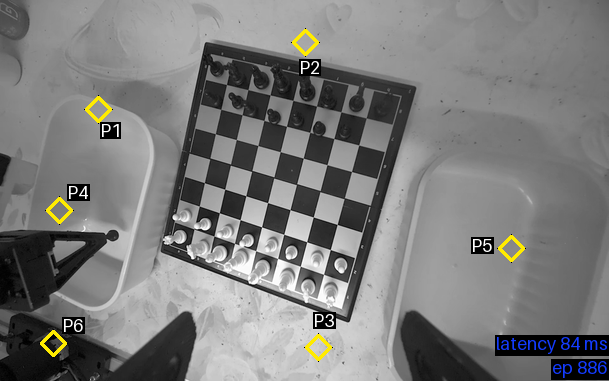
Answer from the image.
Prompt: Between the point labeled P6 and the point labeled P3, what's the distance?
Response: My estimate is 16.7 inches.

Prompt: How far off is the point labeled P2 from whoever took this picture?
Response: Roughly 11.3 inches.

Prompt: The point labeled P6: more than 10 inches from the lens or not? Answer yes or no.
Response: yes

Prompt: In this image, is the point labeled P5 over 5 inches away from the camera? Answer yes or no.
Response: yes

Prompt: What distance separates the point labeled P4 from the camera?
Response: Somewhere near 12.4 inches.

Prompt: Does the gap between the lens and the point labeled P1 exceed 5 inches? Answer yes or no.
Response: yes

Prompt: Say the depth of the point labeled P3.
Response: 11.8 inches from the camera.

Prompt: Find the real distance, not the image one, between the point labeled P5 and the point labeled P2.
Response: The distance is about 13.9 inches.

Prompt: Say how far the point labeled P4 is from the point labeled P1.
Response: approx 6.3 inches

